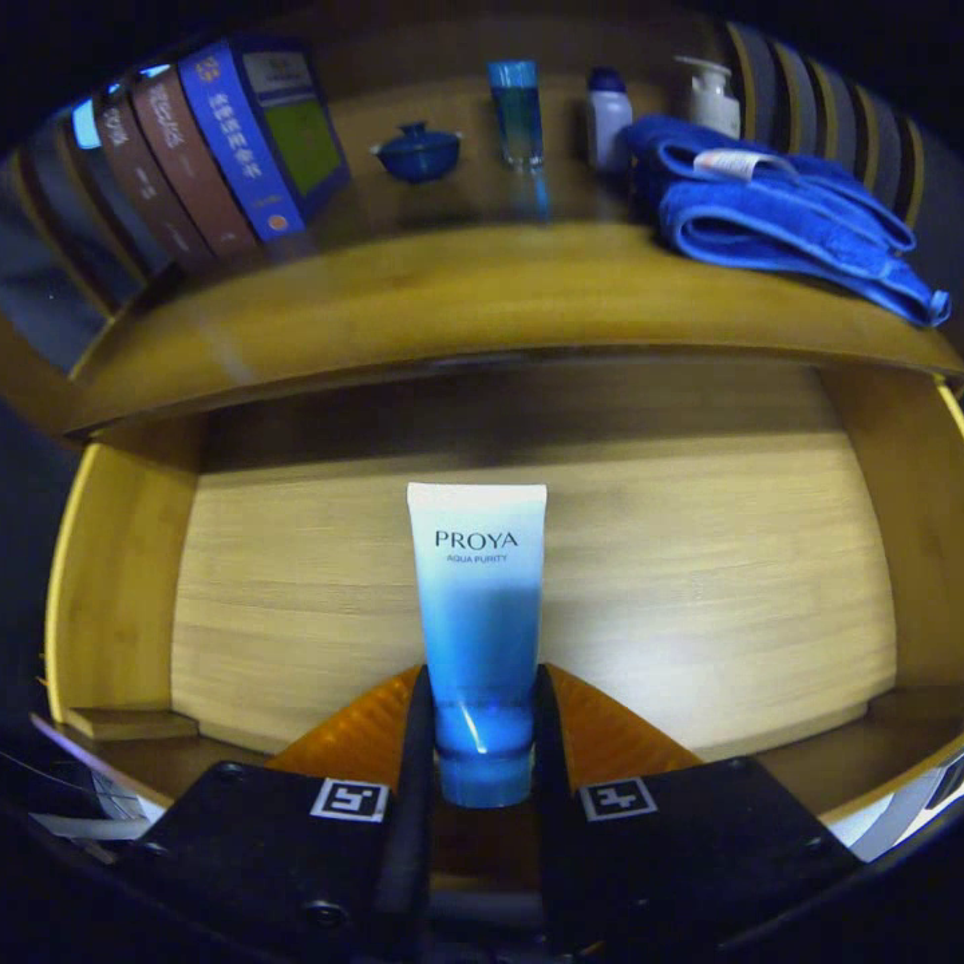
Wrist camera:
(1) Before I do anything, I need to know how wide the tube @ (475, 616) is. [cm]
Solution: 3.5 centimetres.
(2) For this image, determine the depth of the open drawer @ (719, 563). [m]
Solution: 0.220 metres.
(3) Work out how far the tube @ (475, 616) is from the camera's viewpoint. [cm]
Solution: 12.7 centimetres.
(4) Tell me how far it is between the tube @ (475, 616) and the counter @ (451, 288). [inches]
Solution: 6.0 inches.
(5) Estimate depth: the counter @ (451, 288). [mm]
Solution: 169 millimetres.
